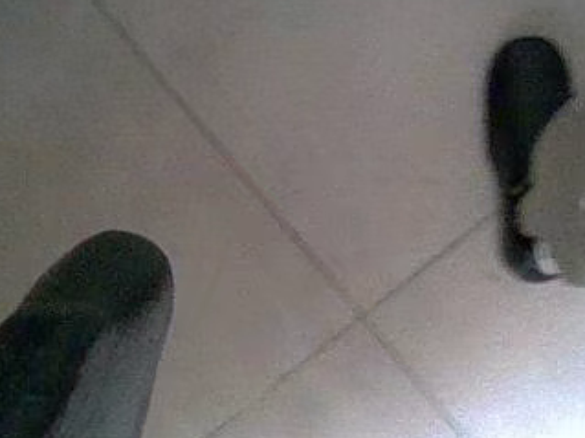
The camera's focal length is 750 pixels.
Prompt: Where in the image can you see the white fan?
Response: not in view

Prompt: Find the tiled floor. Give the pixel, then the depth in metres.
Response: x=316, y=24, 0.60 metres

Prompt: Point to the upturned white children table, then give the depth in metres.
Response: not found

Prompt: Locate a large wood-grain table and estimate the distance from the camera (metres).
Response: no large wood-grain table in view

